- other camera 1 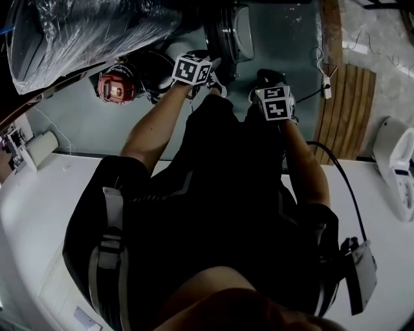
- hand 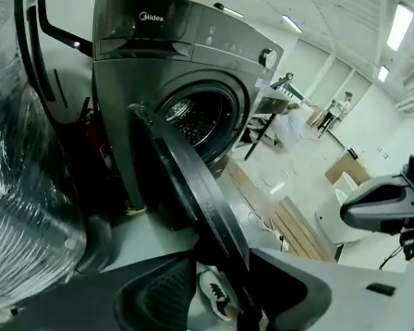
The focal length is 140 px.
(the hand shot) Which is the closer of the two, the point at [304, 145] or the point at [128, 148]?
point at [128, 148]
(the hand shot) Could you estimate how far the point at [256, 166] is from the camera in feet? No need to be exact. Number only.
5
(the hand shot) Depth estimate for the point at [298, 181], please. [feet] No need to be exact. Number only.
6
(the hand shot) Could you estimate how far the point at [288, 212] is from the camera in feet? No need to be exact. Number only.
4
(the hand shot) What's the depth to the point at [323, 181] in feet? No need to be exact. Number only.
7
